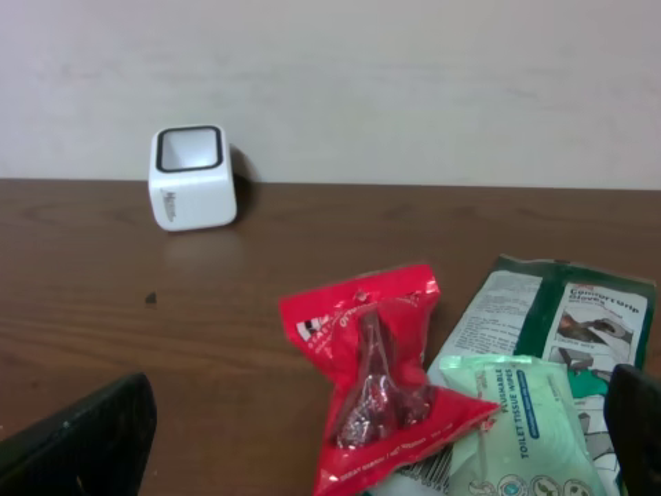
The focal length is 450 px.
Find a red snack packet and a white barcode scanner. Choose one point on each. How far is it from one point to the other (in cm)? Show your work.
Red snack packet: pixel (354, 323), depth ≈ 27.4 cm
White barcode scanner: pixel (189, 177), depth ≈ 47.2 cm
Offset in the image plane ≈ 21.9 cm
Depth offset = 47.2 - 27.4 = 19.8 cm
Straight-line distance = √(offset in the image plane² + depth offset²) = √(21.9² + 19.8²) = 29.5 cm
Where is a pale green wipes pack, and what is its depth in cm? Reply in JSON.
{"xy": [522, 456], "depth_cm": 22.3}
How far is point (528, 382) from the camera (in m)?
0.26
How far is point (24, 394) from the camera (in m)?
0.31
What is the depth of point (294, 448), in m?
0.27
